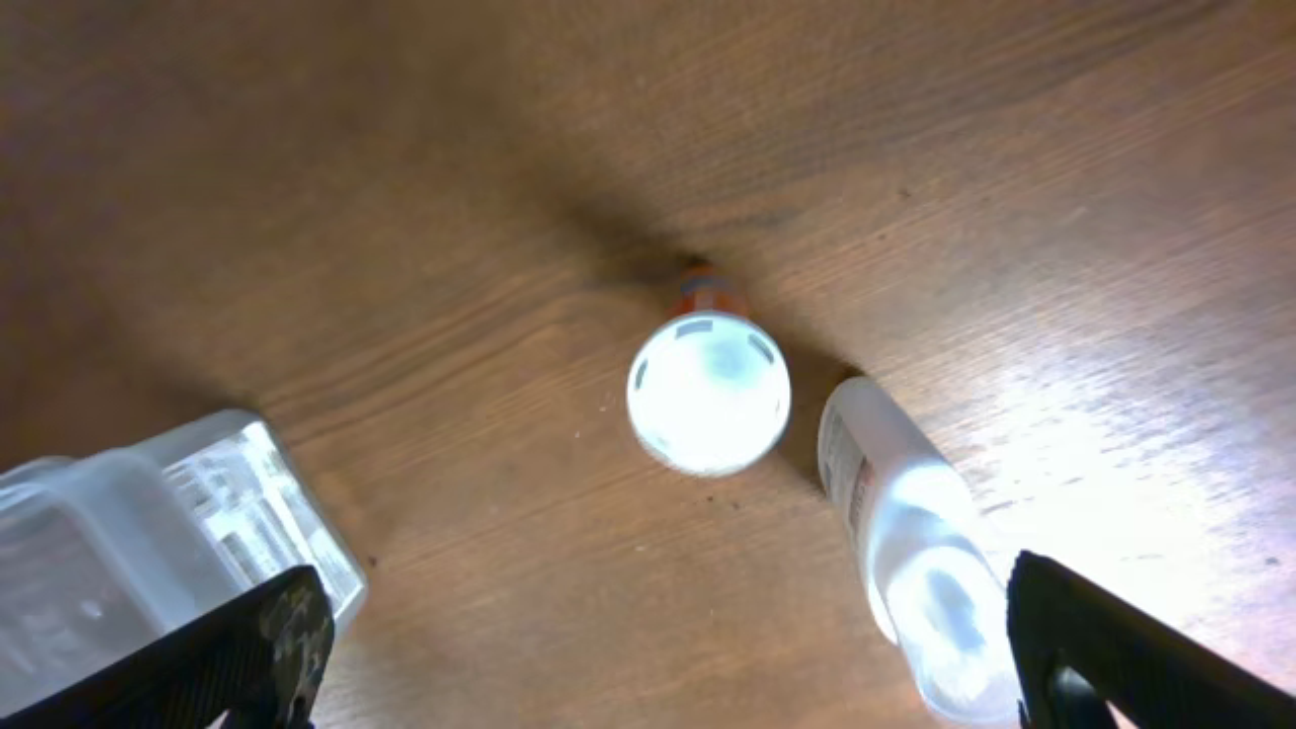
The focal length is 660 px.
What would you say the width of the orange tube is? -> Approximately 34 millimeters.
